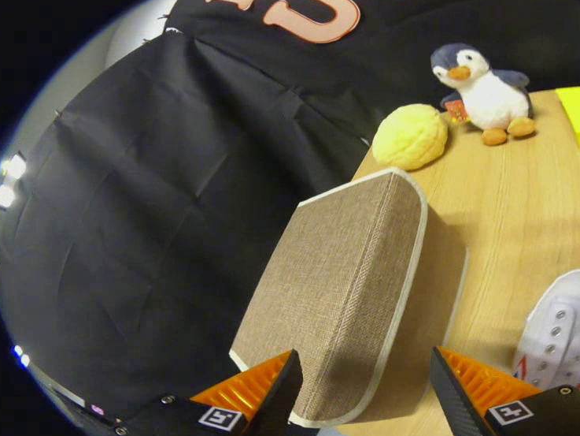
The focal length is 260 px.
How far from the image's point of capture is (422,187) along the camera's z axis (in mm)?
450

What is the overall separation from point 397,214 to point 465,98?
0.34 metres

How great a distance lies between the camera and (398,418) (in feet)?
0.68

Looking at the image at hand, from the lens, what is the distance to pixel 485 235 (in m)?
0.28

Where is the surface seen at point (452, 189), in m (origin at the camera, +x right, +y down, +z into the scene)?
(0.273, -0.065, 0.378)

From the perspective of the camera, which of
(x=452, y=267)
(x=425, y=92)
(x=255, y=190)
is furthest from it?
(x=255, y=190)

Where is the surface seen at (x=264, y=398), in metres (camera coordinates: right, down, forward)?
(-0.017, 0.084, 0.084)

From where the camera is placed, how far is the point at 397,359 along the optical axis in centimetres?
19.2

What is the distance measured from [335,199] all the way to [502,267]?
233mm

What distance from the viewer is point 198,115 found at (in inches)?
34.64

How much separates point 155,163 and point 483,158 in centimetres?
94.6

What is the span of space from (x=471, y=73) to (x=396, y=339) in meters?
0.47

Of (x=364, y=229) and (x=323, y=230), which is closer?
(x=364, y=229)

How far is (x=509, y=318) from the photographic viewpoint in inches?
7.16

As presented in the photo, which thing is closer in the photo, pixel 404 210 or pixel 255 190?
pixel 404 210

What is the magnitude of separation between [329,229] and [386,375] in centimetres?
18.4

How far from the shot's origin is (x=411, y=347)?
20.4 centimetres

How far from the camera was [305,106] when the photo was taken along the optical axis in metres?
0.97

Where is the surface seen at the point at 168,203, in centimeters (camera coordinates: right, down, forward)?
(-42.6, -7.0, 82.5)

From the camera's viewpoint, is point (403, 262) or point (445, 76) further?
point (445, 76)

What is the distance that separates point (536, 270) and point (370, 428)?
32.8cm

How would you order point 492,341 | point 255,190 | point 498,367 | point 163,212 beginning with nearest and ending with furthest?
1. point 498,367
2. point 492,341
3. point 163,212
4. point 255,190

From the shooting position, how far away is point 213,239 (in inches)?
34.23
